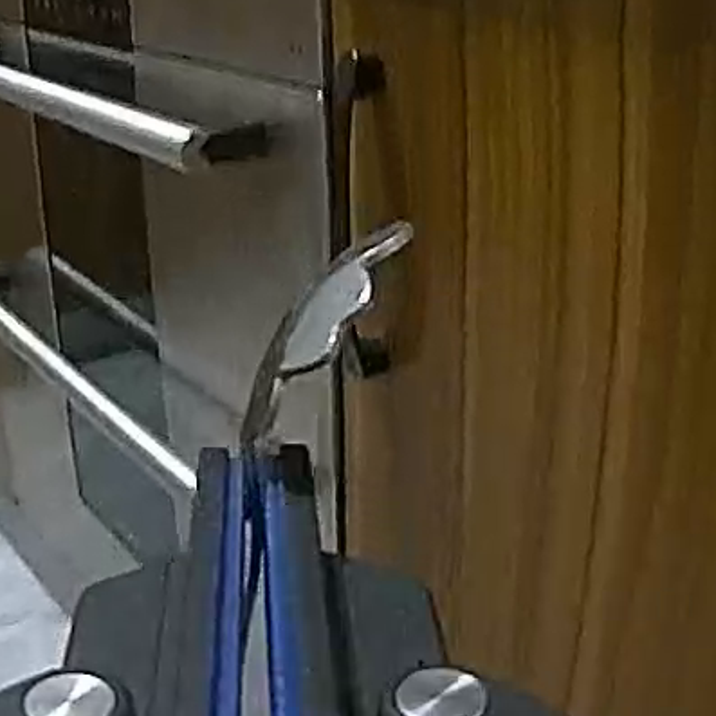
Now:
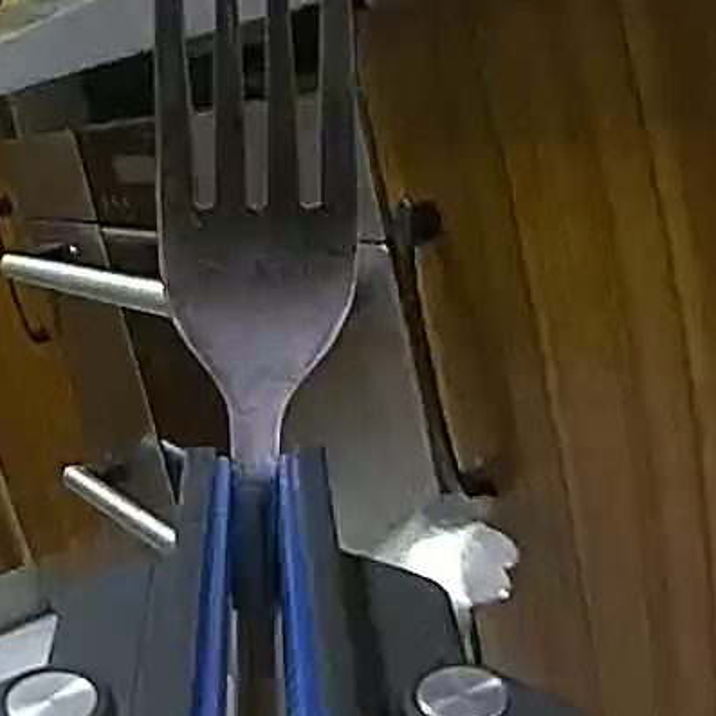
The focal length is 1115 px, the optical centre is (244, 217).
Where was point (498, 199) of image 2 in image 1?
[450, 66]
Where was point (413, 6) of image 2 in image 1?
out of view
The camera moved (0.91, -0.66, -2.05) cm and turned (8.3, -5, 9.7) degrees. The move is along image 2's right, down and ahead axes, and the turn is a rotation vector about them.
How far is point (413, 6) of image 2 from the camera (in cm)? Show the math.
Same point in image 1: out of view, so can't triangulate
Estimated depth ≈ 47.1 cm
